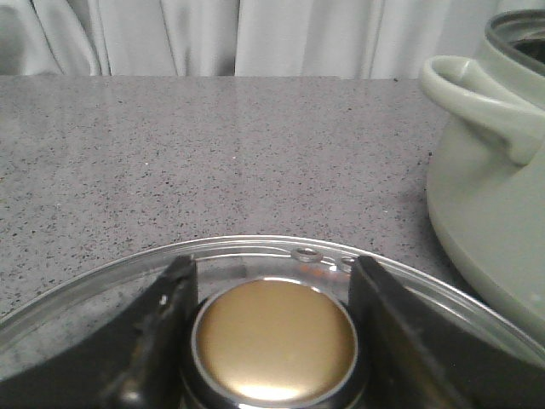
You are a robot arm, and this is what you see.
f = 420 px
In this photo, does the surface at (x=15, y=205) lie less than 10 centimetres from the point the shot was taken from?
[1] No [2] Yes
1

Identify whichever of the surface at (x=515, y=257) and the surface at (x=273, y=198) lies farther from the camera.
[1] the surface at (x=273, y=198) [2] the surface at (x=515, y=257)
1

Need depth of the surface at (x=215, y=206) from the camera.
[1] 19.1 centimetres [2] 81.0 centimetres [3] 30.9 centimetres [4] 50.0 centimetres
3

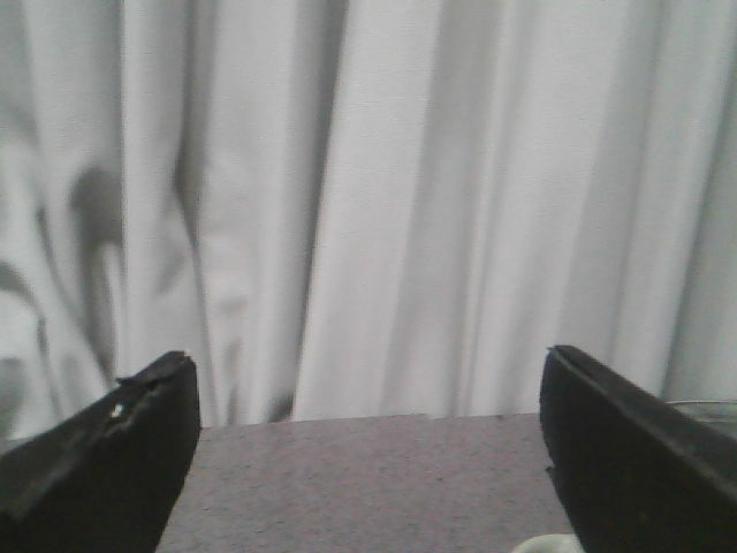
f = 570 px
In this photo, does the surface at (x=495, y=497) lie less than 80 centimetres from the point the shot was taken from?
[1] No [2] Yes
2

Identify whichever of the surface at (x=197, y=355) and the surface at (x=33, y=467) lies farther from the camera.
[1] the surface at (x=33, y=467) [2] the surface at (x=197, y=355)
2

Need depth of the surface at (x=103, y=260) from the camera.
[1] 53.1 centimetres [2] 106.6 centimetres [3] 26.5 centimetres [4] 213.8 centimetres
1

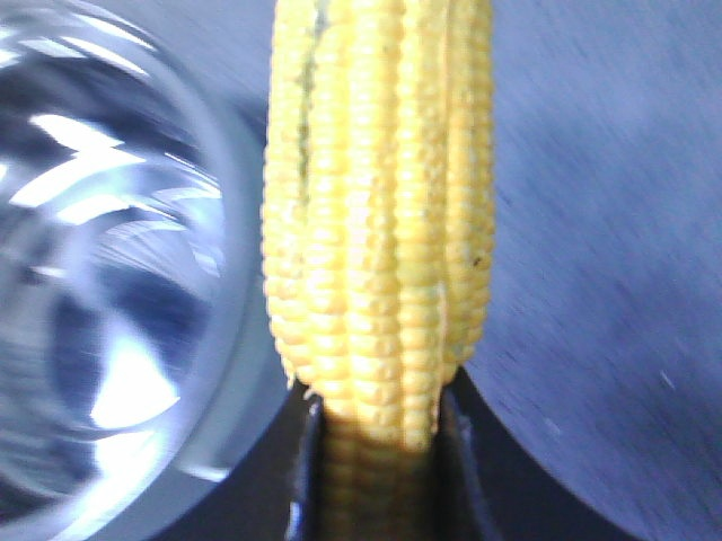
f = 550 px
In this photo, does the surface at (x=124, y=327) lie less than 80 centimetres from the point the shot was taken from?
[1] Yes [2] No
1

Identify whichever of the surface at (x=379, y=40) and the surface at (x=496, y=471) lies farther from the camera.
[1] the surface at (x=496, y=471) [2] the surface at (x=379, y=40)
2

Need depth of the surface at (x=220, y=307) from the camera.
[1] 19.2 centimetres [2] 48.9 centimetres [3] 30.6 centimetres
1

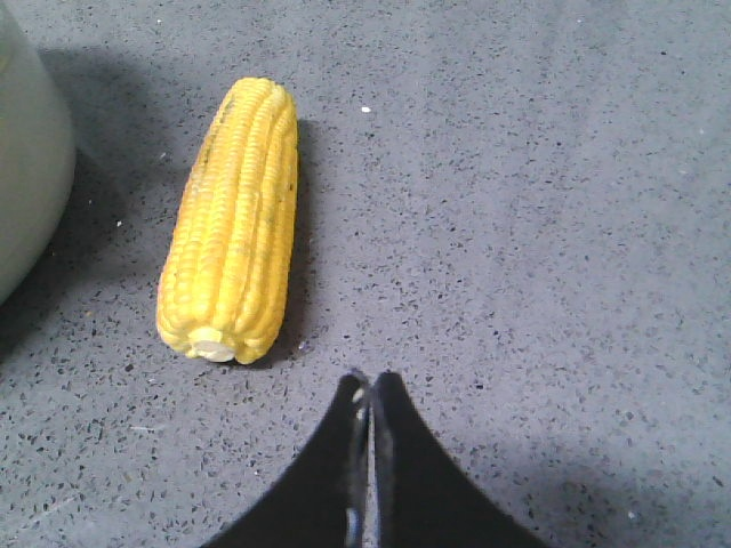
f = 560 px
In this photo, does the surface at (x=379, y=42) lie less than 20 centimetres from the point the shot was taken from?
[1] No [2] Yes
1

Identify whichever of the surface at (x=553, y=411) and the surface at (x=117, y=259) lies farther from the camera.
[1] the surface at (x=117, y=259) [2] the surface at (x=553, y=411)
1

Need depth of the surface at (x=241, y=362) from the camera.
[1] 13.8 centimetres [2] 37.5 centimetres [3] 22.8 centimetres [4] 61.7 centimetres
3

